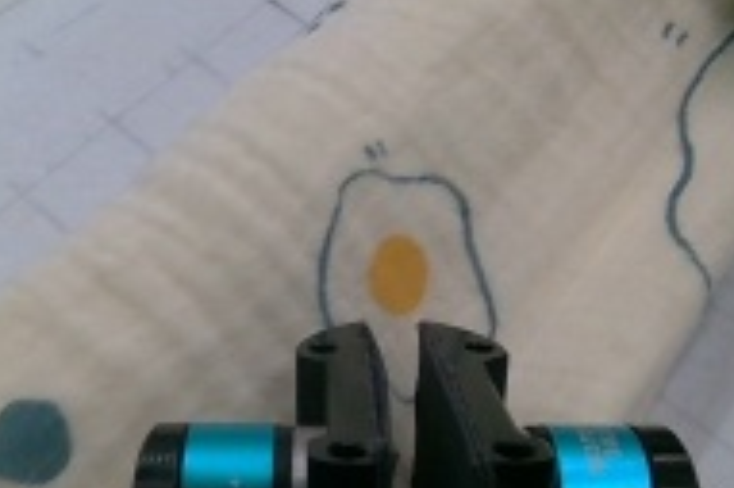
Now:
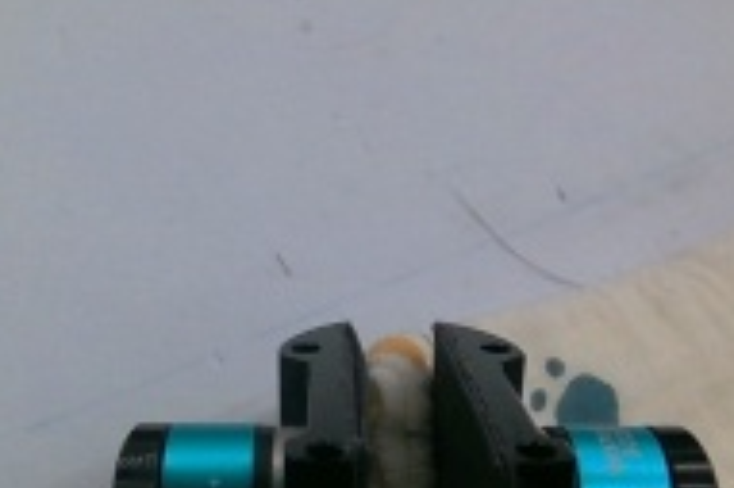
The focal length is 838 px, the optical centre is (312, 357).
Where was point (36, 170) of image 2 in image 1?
out of view
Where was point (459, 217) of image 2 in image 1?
out of view
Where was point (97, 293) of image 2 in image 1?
out of view
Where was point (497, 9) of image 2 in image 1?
out of view
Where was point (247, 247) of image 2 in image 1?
out of view
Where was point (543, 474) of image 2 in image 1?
on the gripper
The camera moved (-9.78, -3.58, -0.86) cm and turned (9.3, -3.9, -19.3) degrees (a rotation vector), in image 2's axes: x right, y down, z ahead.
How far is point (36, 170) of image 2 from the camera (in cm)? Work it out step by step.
Same point in image 1: out of view, so can't triangulate
Depth ~ 15.8 cm
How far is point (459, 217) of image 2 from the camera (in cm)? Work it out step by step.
Same point in image 1: out of view, so can't triangulate
Depth ~ 17.1 cm
